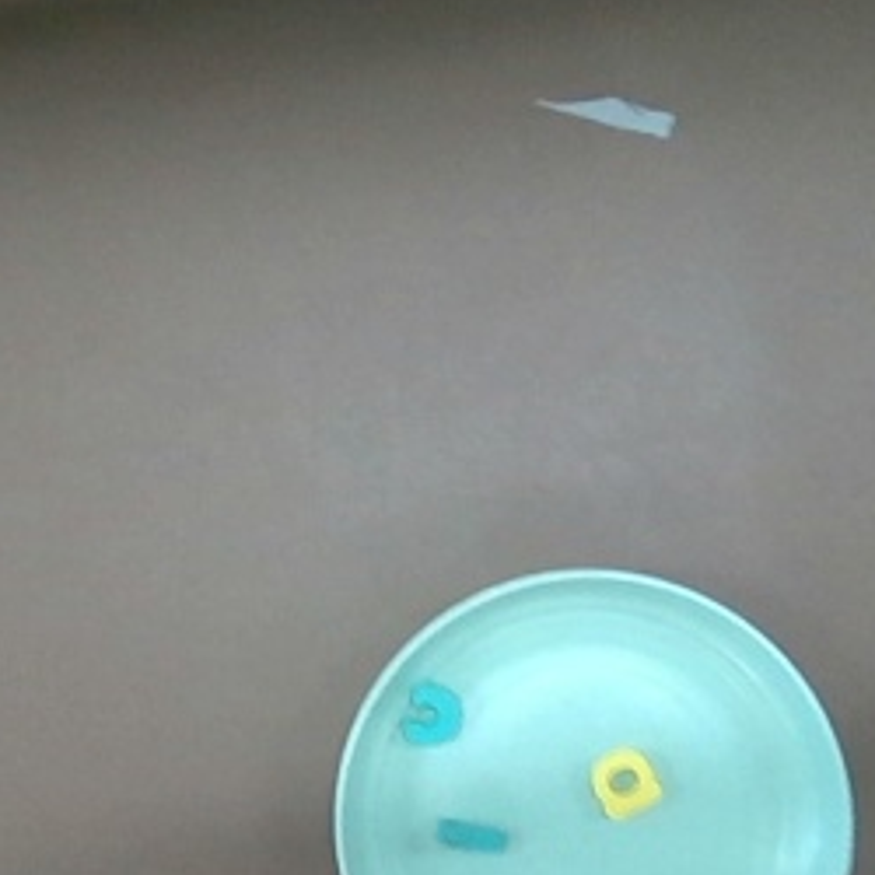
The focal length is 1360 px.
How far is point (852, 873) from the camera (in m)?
0.538
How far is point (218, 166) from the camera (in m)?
0.570
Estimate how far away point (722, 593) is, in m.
0.544
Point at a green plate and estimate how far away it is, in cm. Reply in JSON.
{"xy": [593, 803], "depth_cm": 54.4}
